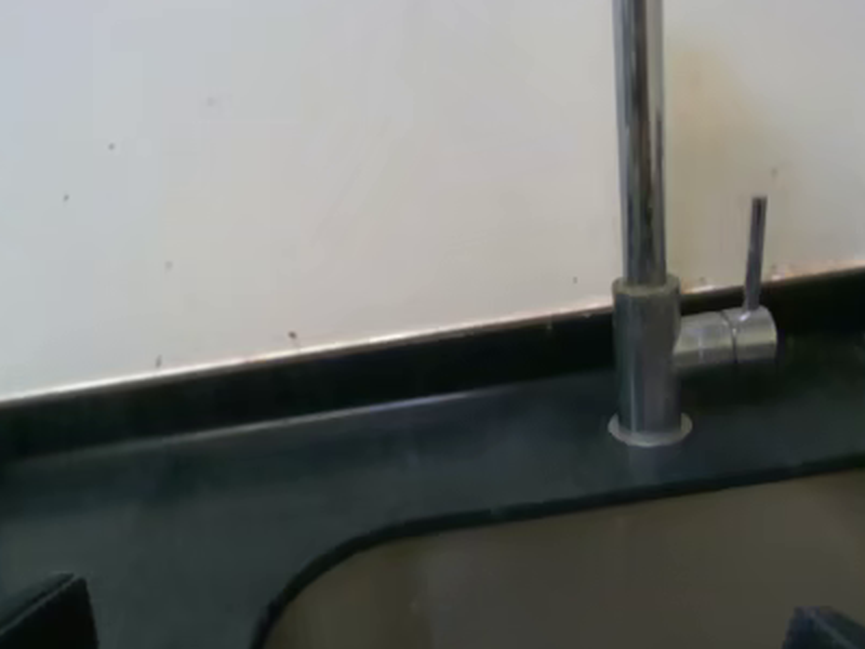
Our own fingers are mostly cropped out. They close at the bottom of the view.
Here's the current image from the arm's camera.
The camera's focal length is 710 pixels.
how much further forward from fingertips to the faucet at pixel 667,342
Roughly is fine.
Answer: 0.29 meters
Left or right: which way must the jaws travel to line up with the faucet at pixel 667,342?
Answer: right
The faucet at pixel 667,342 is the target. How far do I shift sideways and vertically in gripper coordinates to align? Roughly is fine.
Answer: right: 0.12 meters / down: 0.09 meters
